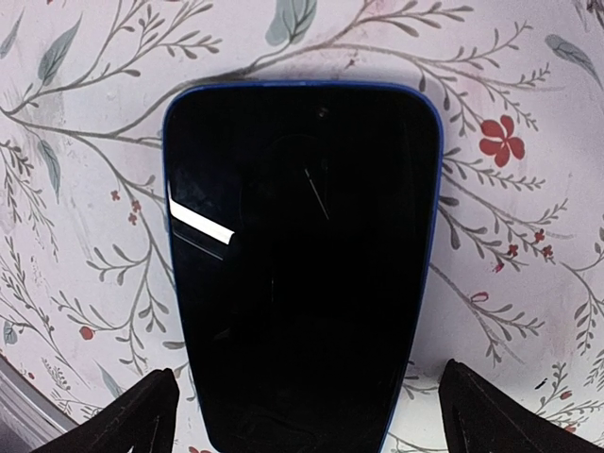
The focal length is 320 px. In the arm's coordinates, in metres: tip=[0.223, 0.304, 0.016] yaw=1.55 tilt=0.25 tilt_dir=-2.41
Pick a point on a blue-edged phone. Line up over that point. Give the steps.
Blue-edged phone: at (302, 256)
Going straight down, the gripper lands at: (307, 386)
Error right in the image ≈ 0.000 m
Error up in the image ≈ 0.046 m
Image right, in the arm's axes = (cos(yaw), sin(yaw)) = (cos(1.55), sin(1.55)) = (0.021, 1.000)
Image up, in the arm's axes = (-sin(yaw), cos(yaw)) = (-1.000, 0.021)
Move = error right * image right + error up * image up = 0.000 * (0.021, 1.000) + 0.046 * (-1.000, 0.021) = (-0.046, 0.001) m
Target = tip + move = (0.223, 0.304) + (-0.046, 0.001) = (0.177, 0.305) m
Length of the move = sqrt((-0.046)^2 + 0.001^2) = 0.046 m
Lined up before the move (within 0.02 m)? 0.046 >= 0.02, so no
